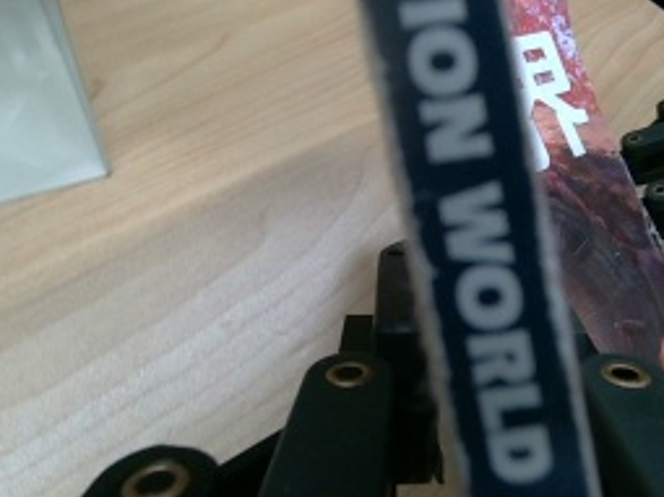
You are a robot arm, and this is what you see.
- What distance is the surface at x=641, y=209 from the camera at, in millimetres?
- I'd estimate 162 millimetres.
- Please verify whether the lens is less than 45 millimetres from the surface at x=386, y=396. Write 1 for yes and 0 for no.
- 0
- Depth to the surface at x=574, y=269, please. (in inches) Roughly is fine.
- It's 6 inches away.
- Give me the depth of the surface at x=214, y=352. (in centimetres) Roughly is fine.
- Depth: 20 centimetres.
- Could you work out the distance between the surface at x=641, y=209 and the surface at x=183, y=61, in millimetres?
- 209 millimetres or so.
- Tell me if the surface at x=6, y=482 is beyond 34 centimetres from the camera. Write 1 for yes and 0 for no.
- 0
